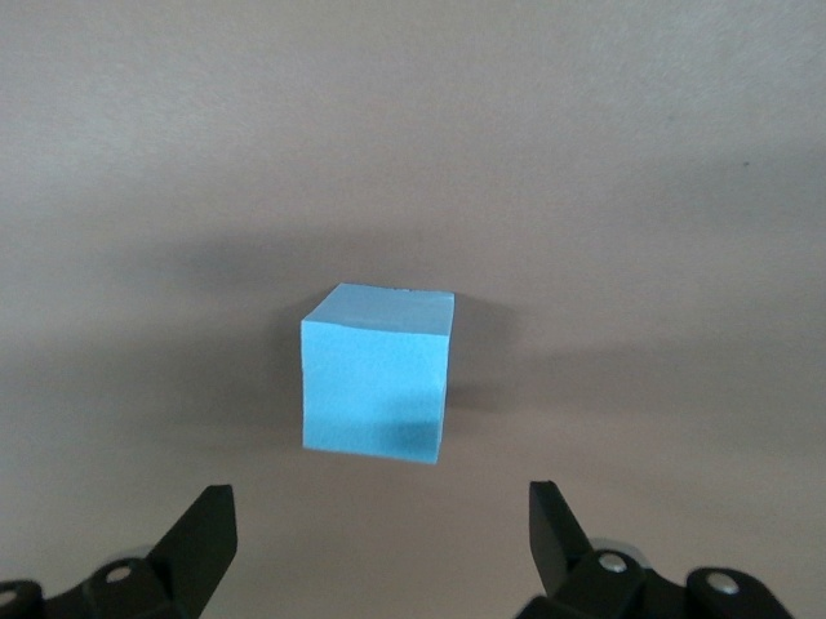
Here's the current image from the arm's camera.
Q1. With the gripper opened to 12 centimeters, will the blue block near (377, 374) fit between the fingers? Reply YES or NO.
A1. YES

